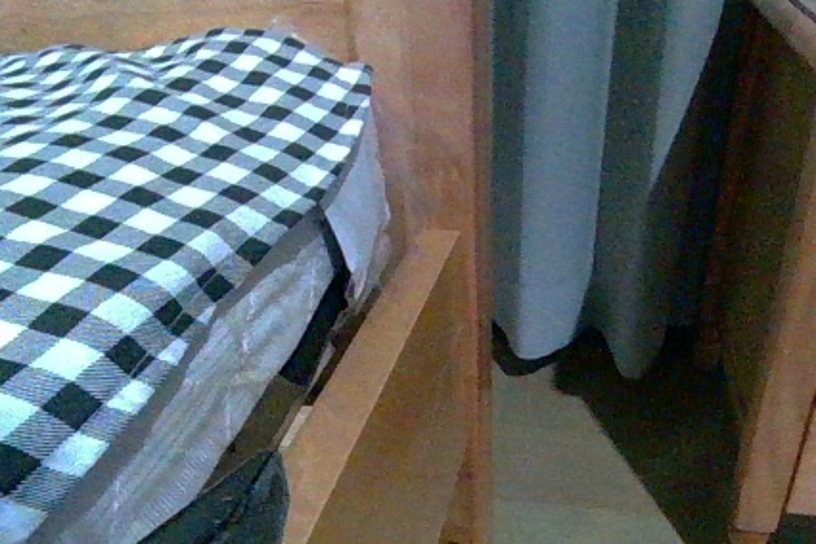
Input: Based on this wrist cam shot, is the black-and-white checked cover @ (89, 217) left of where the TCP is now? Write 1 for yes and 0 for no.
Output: 1
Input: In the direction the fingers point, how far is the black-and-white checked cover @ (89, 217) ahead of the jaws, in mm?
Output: about 140mm
